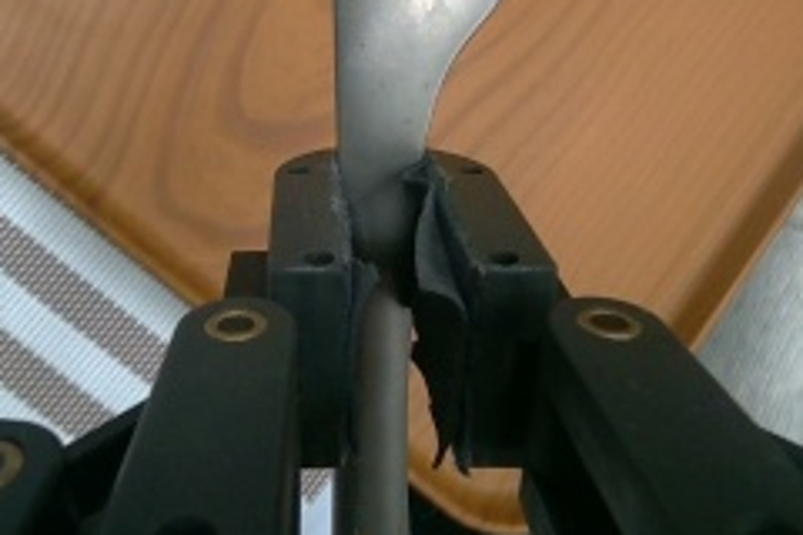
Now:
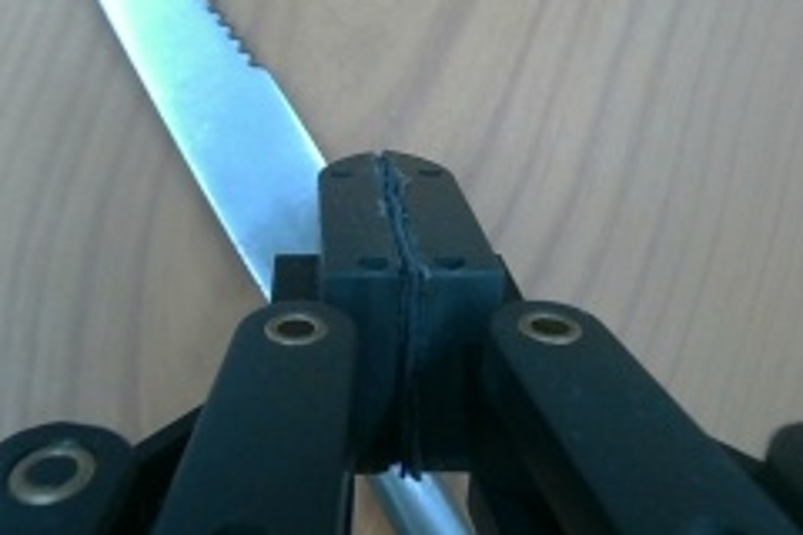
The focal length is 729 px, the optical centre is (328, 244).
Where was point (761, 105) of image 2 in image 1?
[654, 53]
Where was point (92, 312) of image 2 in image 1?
out of view
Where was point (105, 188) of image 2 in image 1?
out of view
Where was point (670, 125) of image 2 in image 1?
[604, 40]
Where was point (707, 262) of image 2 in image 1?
[594, 123]
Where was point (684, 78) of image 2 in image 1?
[621, 19]
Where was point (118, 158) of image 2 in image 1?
out of view
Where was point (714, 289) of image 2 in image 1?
[592, 139]
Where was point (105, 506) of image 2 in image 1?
on the gripper
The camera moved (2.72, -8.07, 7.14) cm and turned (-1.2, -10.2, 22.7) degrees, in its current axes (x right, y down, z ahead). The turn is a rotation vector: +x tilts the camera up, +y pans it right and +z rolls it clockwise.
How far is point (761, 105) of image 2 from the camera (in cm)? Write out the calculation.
Same point in image 1: (654, 53)
Lens distortion: small
With the camera's turn undone = (654, 53) rotated by (1.2, 10.2, -22.7) degrees = (707, -131)
Shift in y = -131 - 105 = -236 px
Pixels from centre = -131 - 244 = -375 px
Depth = (focal length × move down - pixels from centre × move ahead) / shift = (729 × (-8.07) - (-375) × 7.14) / (-236) = (-5883.03 - (-2677.5)) / (-236) = -3205.53 / (-236) = 13.6 cm
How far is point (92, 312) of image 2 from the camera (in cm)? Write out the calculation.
Same point in image 1: out of view, so can't triangulate
Depth ≈ 13.1 cm
